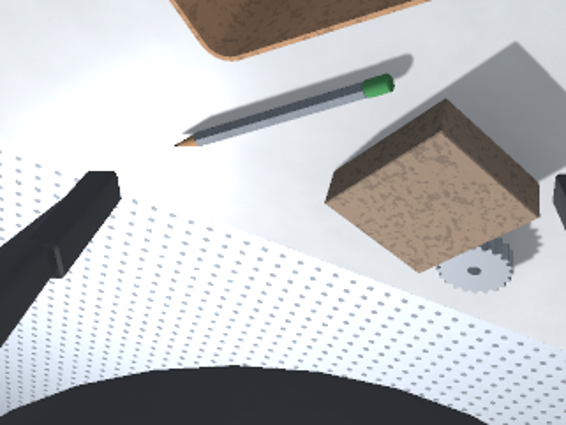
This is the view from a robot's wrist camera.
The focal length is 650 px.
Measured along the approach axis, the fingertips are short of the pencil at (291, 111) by 208 millimeters.
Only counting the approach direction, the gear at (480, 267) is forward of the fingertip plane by 222 millimeters.
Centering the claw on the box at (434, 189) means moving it 36 millimeters right and 108 millimeters down.
